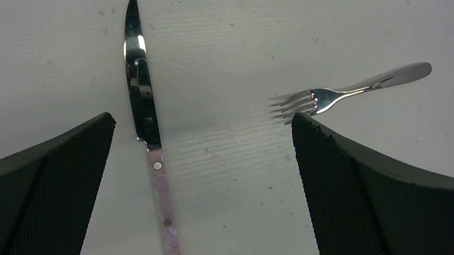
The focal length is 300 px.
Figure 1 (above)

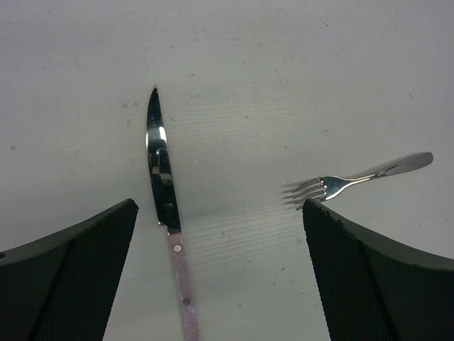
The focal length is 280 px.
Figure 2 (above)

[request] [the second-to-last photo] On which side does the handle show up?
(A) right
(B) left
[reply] (A) right
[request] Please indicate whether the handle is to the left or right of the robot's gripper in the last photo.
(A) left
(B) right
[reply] (B) right
